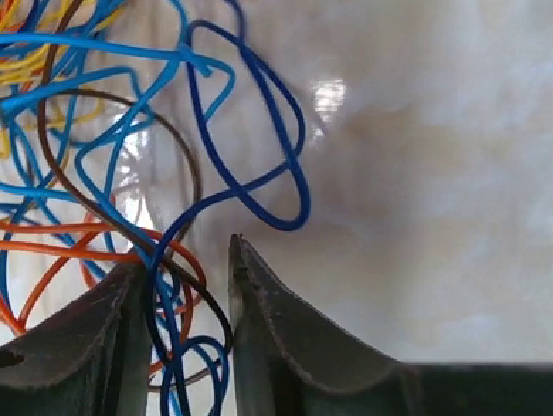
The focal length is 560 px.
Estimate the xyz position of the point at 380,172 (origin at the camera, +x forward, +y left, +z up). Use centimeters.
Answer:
(14.3, -2.6, 0.9)

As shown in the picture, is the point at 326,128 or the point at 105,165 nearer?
the point at 326,128

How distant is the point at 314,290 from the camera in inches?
6.07

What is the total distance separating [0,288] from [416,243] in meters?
0.139

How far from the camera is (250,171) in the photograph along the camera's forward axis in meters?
0.152

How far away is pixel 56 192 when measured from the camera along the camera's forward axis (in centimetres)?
16.2

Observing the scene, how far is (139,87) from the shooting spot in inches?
6.16

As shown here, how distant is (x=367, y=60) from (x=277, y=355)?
8.5 cm

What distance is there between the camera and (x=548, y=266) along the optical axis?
137 mm

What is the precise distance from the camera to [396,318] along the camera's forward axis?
0.149 metres

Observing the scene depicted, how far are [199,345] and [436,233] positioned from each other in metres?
0.075

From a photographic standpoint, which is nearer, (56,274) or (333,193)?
(333,193)

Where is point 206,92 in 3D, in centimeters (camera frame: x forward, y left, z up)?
(15.1, 1.9, 3.2)

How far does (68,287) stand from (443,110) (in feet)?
0.415

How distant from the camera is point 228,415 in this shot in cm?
17.0

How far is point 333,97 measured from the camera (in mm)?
142

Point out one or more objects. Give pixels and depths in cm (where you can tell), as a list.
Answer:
- table (462,185): 13.8 cm
- cables (38,101)
